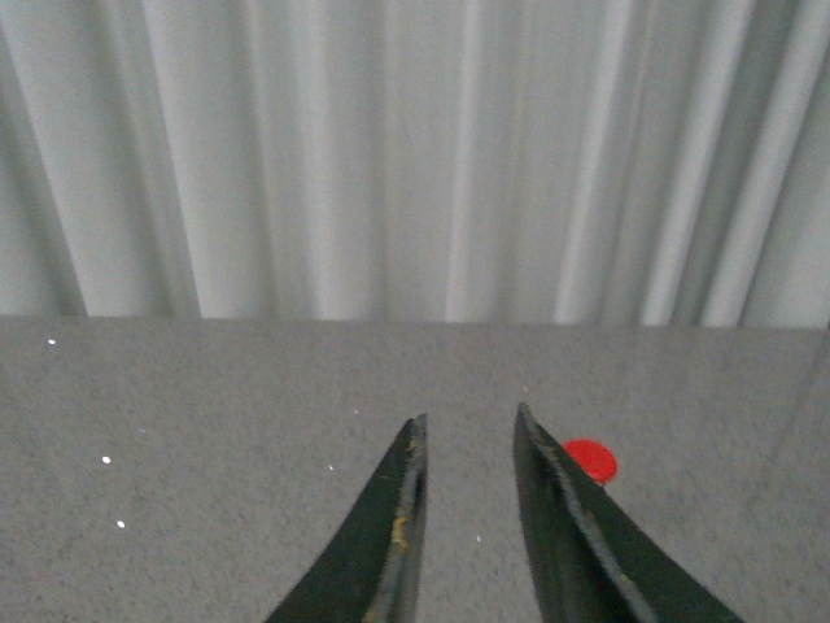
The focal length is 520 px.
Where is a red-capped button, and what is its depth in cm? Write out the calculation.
Position in the image: (589, 453)
Endpoints: (576, 439), (613, 477)
Size in pixels = √((613 − 576)² + (477 − 439)²) = 53 px
Actual size ≈ 3.4 cm
Distance from the camera = focal length × actual size ÷ size in pixels = 520 × 3.4 ÷ 53 = 33.4 cm
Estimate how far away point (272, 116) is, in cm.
57.0
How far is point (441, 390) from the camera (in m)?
0.53
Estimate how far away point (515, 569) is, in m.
0.35
